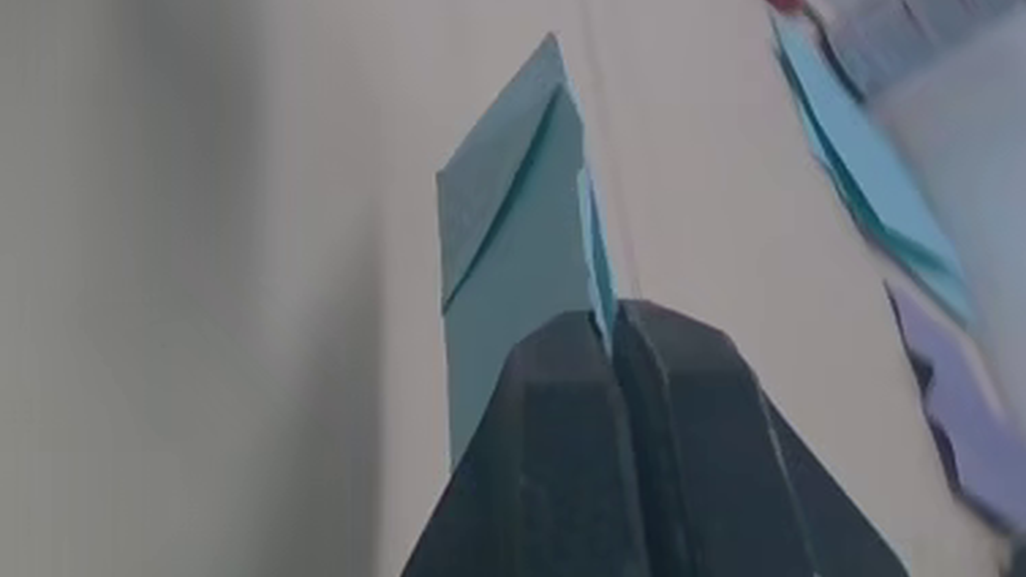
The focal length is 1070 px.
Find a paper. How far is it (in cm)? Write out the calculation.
Location: (874, 180)
Edges: (775, 21), (955, 313)
Size in pixels = √((955 - 775)² + (313 - 21)²) = 343 px
True size ≈ 21.9 cm
Distance from the camera = focal length · true size / size in pixels = 1070 · 21.9 / 343 = 68.3 cm
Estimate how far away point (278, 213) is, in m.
0.22
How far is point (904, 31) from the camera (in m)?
0.72
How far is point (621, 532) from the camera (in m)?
0.07
